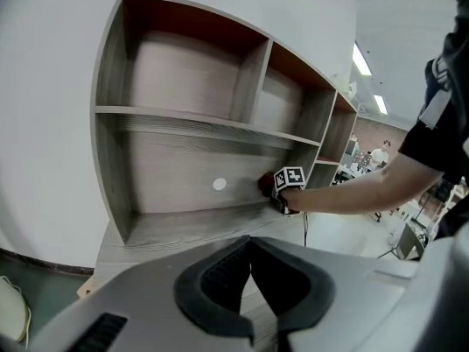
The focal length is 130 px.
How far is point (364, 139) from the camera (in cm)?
393.7
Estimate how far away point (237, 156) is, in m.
0.460
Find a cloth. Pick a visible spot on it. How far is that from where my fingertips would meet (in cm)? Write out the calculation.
Where the fingertips would meet: pixel (255, 232), depth ≈ 11.0 cm
Cloth: pixel (268, 183), depth ≈ 55.1 cm
Ahead = object depth - fingertip depth = 55.1 - 11.0 = 44.1 cm
Right of the fingertips ≈ 8.4 cm
Down from the fingertips ≈ -0.4 cm
Distance = √(ahead² + right² + down²) = √(44.1² + 8.4² + (-0.4)²) = 44.9 cm
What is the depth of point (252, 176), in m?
0.534
